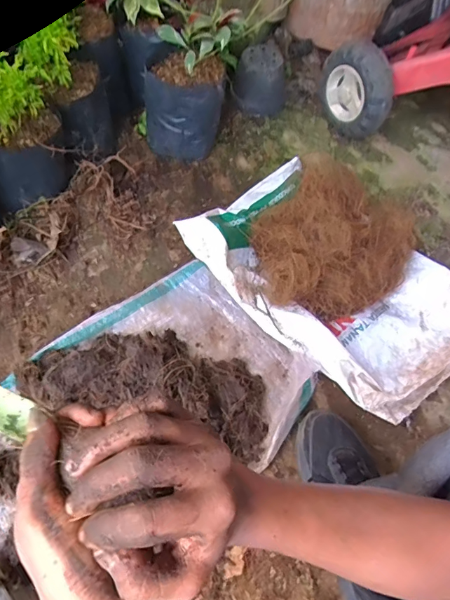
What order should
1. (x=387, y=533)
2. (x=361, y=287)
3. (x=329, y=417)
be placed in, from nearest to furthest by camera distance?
(x=387, y=533) < (x=329, y=417) < (x=361, y=287)

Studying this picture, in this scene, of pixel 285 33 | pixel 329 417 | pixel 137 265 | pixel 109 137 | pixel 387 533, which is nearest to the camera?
pixel 387 533

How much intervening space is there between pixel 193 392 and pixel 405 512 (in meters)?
0.31

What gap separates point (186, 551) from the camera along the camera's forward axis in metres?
0.22

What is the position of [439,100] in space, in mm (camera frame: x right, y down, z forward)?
(525, -487, 992)

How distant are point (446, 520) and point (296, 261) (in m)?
0.40

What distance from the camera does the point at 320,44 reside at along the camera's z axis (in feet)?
3.50

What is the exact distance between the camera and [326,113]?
928mm

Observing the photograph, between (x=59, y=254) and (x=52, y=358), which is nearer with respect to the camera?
(x=52, y=358)

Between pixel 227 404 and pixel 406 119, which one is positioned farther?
pixel 406 119

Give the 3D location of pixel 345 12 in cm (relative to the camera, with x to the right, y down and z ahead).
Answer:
(29.6, -70.8, 99.8)

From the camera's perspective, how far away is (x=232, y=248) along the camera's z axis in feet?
2.39

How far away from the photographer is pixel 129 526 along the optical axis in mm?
186

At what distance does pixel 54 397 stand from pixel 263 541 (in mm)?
402

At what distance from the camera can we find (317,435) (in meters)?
0.55

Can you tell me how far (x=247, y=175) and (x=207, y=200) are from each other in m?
0.11

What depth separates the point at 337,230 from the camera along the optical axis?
65.0 cm

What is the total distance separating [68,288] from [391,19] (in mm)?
973

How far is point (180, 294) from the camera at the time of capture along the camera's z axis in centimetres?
67.4

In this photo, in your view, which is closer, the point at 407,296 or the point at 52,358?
the point at 52,358

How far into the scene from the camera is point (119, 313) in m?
0.64

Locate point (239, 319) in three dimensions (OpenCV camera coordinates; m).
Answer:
(0.024, 0.033, 0.675)

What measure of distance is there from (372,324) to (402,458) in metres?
0.21
